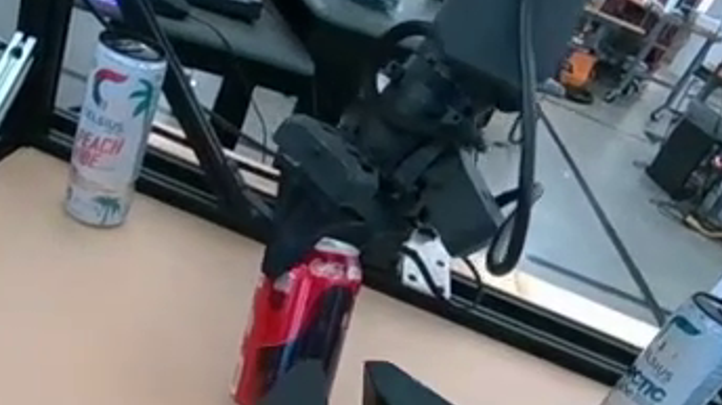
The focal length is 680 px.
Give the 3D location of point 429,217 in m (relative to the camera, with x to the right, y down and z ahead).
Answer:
(0.040, 0.010, 0.420)

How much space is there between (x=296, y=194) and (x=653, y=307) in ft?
10.035

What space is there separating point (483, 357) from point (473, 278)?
120mm

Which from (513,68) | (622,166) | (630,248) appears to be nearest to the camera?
(513,68)

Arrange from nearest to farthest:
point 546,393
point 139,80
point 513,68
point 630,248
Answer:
point 513,68 < point 139,80 < point 546,393 < point 630,248

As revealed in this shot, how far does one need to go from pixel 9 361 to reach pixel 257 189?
356mm

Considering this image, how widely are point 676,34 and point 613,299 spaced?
291.7cm

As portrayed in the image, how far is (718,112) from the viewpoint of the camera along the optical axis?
17.285 ft

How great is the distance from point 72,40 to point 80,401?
0.378 m

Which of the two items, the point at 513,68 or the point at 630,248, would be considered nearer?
the point at 513,68

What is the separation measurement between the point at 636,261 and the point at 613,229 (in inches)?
13.57

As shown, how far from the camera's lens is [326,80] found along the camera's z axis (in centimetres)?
105.6

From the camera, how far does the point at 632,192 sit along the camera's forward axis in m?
5.089

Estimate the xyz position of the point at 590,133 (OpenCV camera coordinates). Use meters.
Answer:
(1.789, -0.525, 5.701)

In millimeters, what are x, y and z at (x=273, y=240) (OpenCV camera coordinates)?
(-53, 23, 406)

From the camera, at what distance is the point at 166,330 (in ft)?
1.616

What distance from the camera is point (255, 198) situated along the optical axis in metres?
0.666

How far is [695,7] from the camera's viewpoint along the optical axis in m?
5.337

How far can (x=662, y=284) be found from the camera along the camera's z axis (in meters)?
3.653

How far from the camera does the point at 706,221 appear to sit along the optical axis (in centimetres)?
489.4

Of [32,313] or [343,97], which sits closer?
[32,313]

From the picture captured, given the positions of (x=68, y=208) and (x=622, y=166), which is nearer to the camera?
(x=68, y=208)

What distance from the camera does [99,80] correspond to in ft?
1.694
